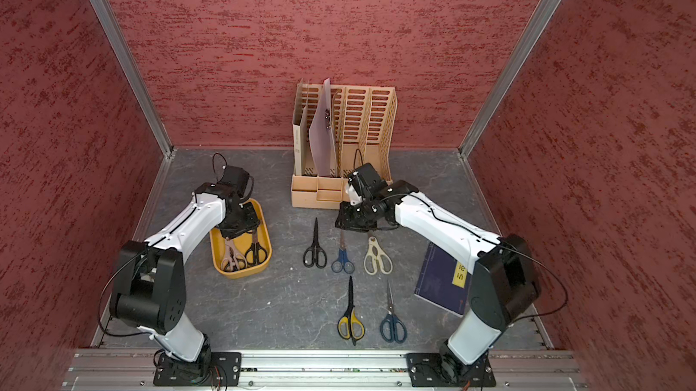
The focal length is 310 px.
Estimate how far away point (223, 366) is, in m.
0.757
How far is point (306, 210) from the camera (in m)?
1.053
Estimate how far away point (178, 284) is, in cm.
47.4
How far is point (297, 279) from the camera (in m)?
0.903
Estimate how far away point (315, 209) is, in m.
1.054
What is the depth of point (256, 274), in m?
0.902
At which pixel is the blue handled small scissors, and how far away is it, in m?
(343, 262), 0.933 m
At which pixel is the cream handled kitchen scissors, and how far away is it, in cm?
(376, 258), 93.3 cm
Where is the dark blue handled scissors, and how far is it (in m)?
(391, 328), 0.814 m
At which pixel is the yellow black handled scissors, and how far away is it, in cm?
(350, 327), 81.4 cm
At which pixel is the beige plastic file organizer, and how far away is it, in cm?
(322, 159), 107.0 cm
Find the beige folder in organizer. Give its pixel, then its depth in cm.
(298, 158), 96.2 cm
